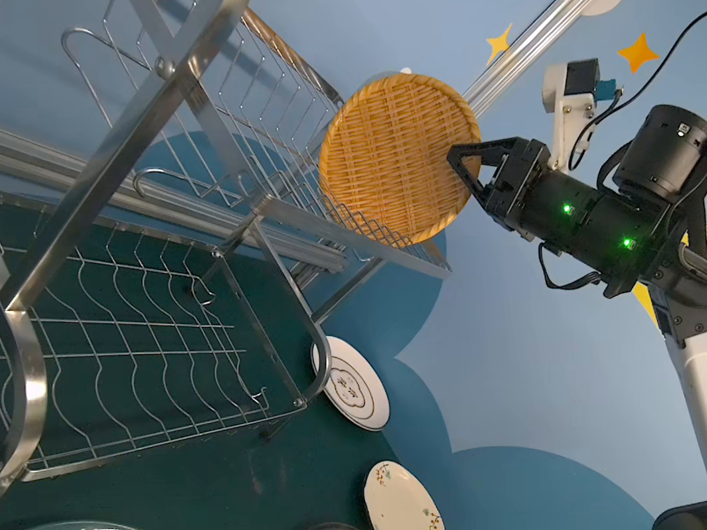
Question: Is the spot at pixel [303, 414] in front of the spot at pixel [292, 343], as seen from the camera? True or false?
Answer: True

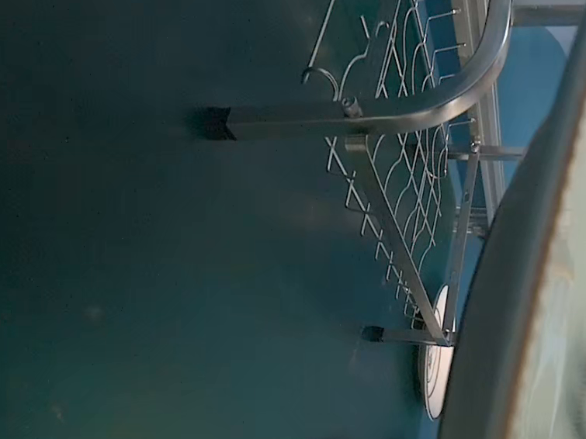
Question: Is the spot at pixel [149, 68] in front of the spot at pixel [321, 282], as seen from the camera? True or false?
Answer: True

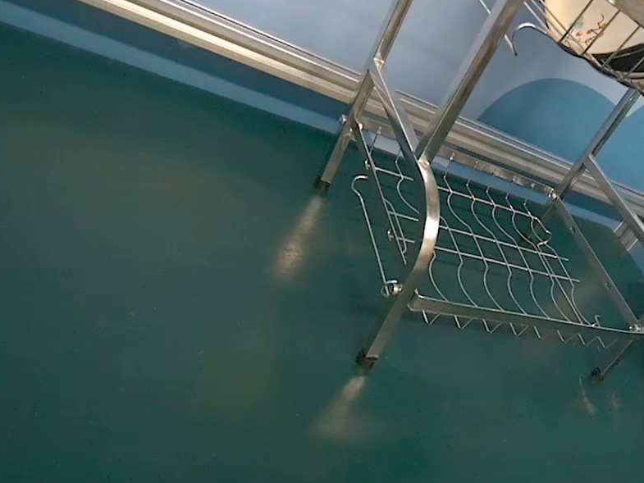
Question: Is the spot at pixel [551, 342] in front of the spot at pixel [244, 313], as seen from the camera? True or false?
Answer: False

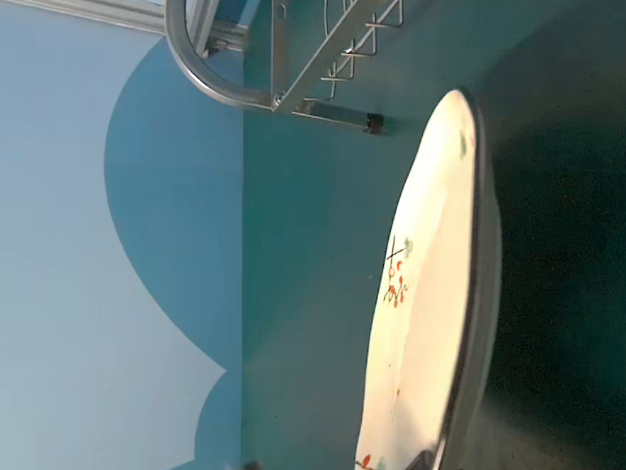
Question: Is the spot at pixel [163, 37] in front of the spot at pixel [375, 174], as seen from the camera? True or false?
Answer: False

